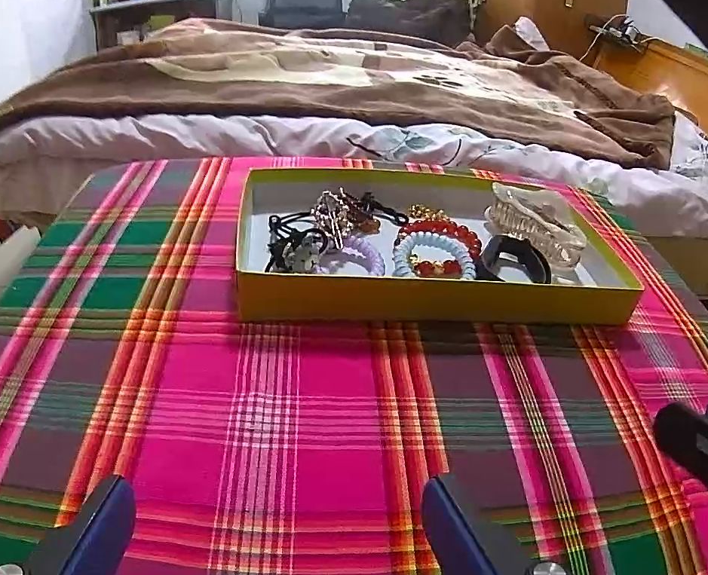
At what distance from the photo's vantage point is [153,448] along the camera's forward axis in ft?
0.60

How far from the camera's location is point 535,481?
195 millimetres

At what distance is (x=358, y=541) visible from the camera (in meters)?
0.16

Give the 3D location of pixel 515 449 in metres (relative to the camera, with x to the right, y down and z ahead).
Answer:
(0.082, 0.076, 0.209)

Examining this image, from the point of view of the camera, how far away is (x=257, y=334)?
0.25 m

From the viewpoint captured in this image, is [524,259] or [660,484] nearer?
[660,484]

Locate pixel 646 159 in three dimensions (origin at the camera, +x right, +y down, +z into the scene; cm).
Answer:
(67.4, -31.2, 88.0)

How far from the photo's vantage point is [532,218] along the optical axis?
33.9cm

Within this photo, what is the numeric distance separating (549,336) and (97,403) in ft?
0.88

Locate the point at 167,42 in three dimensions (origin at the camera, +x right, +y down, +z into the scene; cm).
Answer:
(-45.1, -66.1, 102.2)

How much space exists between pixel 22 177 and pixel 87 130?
0.490ft

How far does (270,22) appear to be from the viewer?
237.8 centimetres

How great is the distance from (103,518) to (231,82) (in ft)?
3.18

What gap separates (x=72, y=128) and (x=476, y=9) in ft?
8.49

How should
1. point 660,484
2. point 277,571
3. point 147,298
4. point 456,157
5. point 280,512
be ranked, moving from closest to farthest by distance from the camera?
point 277,571 → point 280,512 → point 660,484 → point 147,298 → point 456,157

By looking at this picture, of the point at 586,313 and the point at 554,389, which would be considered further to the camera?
the point at 586,313

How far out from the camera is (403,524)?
0.17 meters

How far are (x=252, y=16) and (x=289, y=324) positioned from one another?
2800 mm

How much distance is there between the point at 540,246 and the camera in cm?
33.8

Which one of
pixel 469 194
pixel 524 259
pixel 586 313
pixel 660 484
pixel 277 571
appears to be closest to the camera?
pixel 277 571

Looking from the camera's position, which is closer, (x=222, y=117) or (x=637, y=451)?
(x=637, y=451)

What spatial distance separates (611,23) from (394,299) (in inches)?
88.98

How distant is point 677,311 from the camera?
33.8 cm
